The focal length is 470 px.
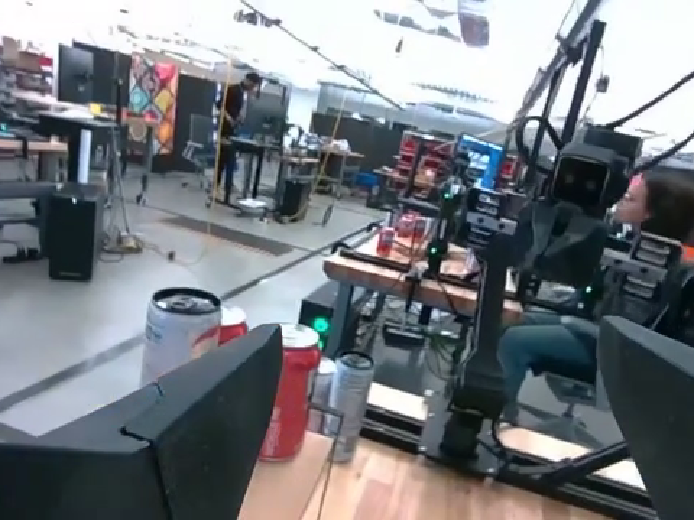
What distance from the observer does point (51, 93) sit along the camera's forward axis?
390.3 centimetres

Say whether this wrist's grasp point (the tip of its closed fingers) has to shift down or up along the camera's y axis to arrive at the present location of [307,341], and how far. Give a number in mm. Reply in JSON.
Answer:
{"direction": "down", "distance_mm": 56}

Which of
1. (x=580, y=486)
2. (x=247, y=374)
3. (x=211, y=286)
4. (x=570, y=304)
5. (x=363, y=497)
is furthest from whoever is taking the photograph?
(x=211, y=286)

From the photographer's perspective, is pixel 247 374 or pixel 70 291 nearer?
pixel 247 374

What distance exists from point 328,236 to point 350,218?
1.621ft

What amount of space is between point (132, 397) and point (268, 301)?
333.5 centimetres

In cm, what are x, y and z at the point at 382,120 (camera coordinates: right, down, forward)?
(41.6, -159.9, 536.5)

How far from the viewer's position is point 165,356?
379 millimetres

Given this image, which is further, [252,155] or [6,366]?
[252,155]

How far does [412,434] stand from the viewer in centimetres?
77.1

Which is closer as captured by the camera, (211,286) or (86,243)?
(86,243)

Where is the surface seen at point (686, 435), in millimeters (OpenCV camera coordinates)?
(56, 29, 71)

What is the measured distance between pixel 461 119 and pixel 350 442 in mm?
4937

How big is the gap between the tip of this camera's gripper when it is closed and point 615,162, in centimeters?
35.0

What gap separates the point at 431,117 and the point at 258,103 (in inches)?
77.92

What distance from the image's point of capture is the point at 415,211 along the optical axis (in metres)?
2.253

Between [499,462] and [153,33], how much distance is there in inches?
223.60

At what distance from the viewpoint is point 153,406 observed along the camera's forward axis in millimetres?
69

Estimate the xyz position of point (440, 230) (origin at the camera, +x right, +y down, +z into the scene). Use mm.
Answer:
(378, -119, 1866)

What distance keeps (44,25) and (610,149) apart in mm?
5210

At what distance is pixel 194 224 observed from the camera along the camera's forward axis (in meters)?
5.025

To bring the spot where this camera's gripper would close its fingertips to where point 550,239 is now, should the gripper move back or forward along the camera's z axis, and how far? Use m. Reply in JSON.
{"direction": "forward", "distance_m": 0.246}

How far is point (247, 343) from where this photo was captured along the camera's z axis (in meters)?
0.094

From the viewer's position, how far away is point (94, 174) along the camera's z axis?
3.921 m

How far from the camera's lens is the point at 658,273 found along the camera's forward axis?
370 millimetres

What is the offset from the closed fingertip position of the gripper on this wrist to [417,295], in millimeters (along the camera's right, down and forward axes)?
(244, 112, 1626)

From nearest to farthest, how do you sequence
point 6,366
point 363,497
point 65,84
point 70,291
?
point 363,497
point 6,366
point 70,291
point 65,84
